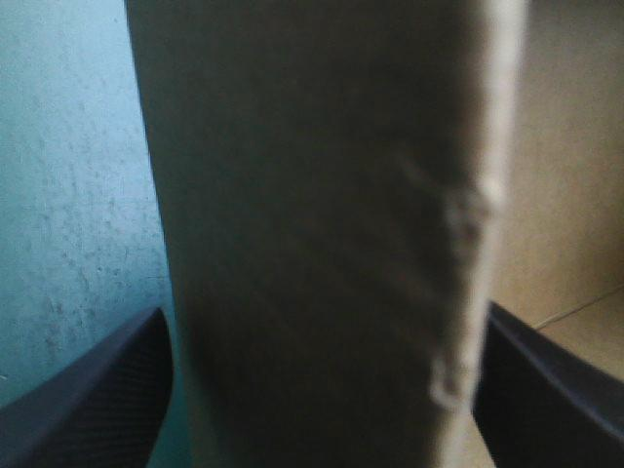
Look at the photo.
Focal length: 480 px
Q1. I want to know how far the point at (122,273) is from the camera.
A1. Depth: 0.289 meters.

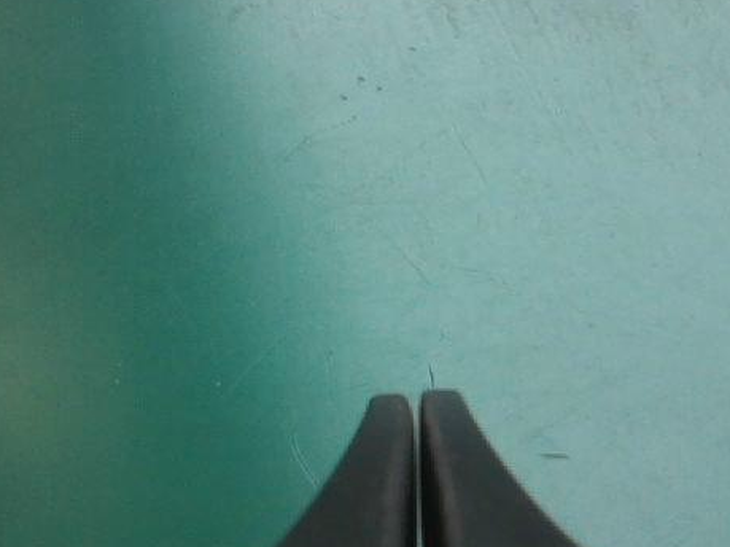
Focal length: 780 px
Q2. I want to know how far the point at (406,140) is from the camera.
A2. Depth: 0.290 meters.

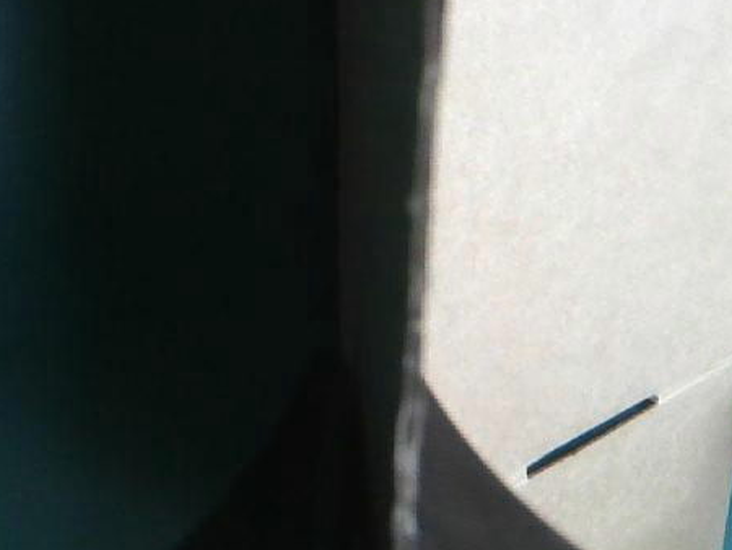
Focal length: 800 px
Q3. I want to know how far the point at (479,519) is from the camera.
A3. Depth: 0.077 meters.

